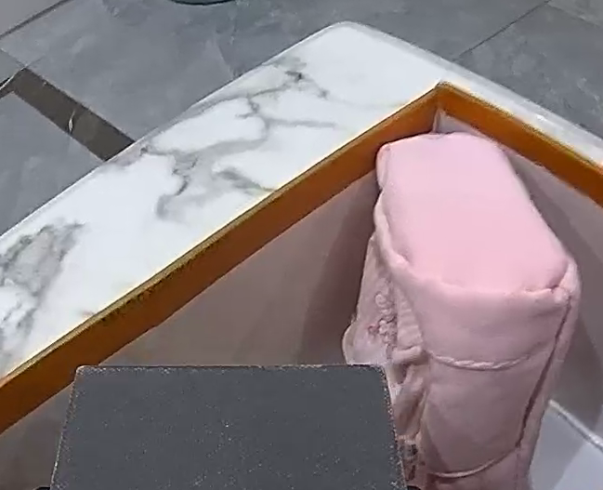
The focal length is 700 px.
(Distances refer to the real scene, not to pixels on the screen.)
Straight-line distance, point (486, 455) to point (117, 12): 141.4 cm.
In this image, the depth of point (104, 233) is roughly 35.3 cm.
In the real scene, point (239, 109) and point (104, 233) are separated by 11.6 cm, point to point.
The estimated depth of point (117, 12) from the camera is 139.6 cm.
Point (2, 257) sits 35.1 cm from the camera.
